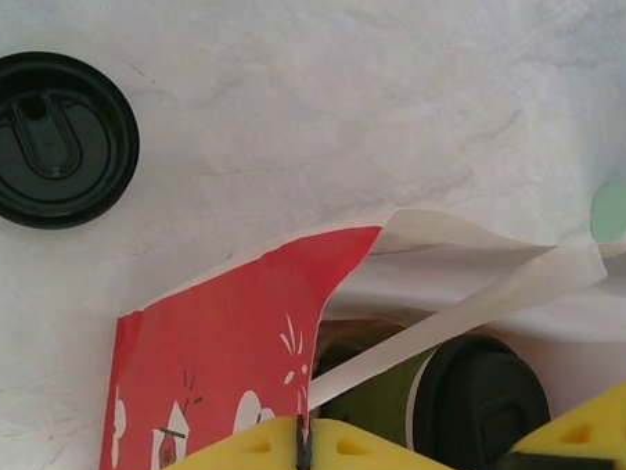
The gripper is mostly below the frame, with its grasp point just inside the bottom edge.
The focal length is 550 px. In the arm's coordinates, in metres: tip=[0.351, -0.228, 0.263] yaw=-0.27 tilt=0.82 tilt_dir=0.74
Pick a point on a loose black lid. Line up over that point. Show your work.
Loose black lid: pixel (43, 139)
Going straight down, the gripper lands at: (88, 392)
Error right in the picture ≈ -0.036 m
Error up in the picture ≈ 0.133 m
Picture right, in the arm's axes = (cos(yaw), sin(yaw)) = (cos(-0.27), sin(-0.27)) = (0.964, -0.267)
Picture up, in the arm's axes = (-sin(yaw), cos(yaw)) = (0.267, 0.964)
Move = error right * picture right + error up * picture up = -0.036 * (0.964, -0.267) + 0.133 * (0.267, 0.964) = (0.001, 0.138) m
Goal = tip + move = (0.351, -0.228) + (0.001, 0.138) = (0.352, -0.090) m
Length of the move = sqrt(0.001^2 + 0.138^2) = 0.138 m
Already lined up (within 0.02 m)? 0.138 >= 0.02, so no
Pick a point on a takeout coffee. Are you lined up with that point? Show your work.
Takeout coffee: pixel (477, 397)
Going straight down, the gripper lands at: (88, 392)
Error right in the picture ≈ 0.147 m
Error up in the picture ≈ -0.002 m
Picture right, in the arm's axes = (cos(yaw), sin(yaw)) = (cos(-0.27), sin(-0.27)) = (0.964, -0.267)
Picture up, in the arm's axes = (-sin(yaw), cos(yaw)) = (0.267, 0.964)
Move = error right * picture right + error up * picture up = 0.147 * (0.964, -0.267) + (-0.002) * (0.267, 0.964) = (0.141, -0.041) m
Goal = tip + move = (0.351, -0.228) + (0.141, -0.041) = (0.492, -0.269) m
Length of the move = sqrt(0.141^2 + (-0.041)^2) = 0.147 m
Lined up (within 0.02 m)? 0.147 >= 0.02, so no
